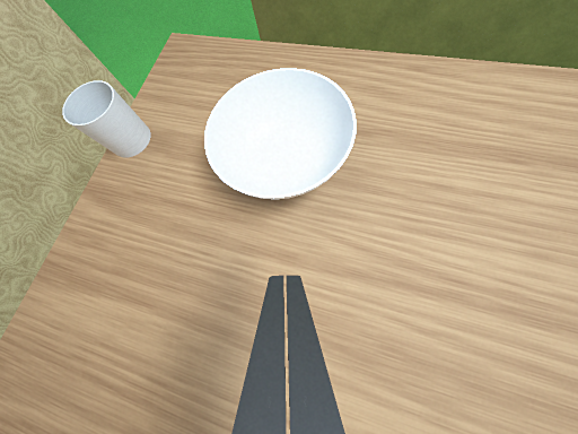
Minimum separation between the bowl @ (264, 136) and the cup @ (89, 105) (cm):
11
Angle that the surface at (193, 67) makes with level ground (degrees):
0
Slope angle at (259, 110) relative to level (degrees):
52
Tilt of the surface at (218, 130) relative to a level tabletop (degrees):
68
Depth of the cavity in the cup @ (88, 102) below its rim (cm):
7
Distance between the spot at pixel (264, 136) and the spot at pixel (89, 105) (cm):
23
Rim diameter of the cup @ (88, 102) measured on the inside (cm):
6
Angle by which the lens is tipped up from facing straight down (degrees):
20
